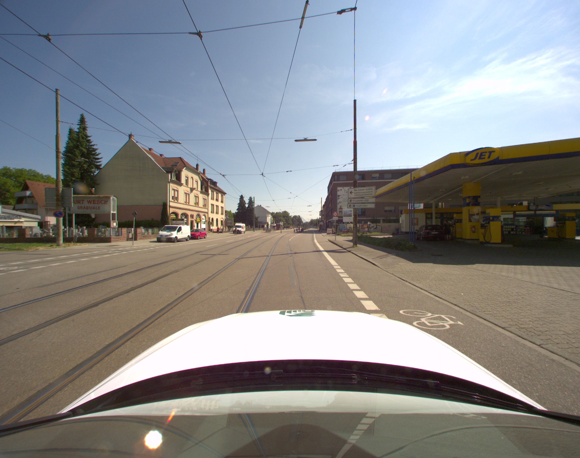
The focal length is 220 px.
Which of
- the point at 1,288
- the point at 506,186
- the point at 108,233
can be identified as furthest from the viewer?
the point at 108,233

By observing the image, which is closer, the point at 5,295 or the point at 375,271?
the point at 5,295

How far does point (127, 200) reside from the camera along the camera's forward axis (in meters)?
35.8

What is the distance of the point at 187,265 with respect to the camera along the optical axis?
875 centimetres

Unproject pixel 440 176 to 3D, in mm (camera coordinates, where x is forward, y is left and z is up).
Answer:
(14956, -10121, 3511)

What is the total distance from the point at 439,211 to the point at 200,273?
31914 millimetres

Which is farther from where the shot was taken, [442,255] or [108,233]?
[108,233]

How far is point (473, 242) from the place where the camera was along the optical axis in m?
15.3

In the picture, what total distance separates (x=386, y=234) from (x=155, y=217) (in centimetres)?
3685

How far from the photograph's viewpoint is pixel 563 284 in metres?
5.59

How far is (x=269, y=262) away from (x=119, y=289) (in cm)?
509

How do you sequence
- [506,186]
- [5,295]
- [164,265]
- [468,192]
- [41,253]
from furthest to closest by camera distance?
1. [506,186]
2. [468,192]
3. [41,253]
4. [164,265]
5. [5,295]

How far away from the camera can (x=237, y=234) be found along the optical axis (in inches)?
1759

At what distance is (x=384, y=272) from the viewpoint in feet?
25.1

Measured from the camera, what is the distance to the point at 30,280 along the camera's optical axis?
242 inches

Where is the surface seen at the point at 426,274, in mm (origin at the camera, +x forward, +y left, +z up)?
(7015, -4286, -1510)

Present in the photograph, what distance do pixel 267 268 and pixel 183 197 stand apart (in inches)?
1524

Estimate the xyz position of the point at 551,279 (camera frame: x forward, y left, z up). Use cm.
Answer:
(615, -730, -144)

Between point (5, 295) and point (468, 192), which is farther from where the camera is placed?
point (468, 192)

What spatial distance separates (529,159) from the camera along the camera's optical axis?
1110cm

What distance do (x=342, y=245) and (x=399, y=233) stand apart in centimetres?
1858

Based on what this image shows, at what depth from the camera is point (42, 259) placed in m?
10.7

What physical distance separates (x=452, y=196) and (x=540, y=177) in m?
9.79
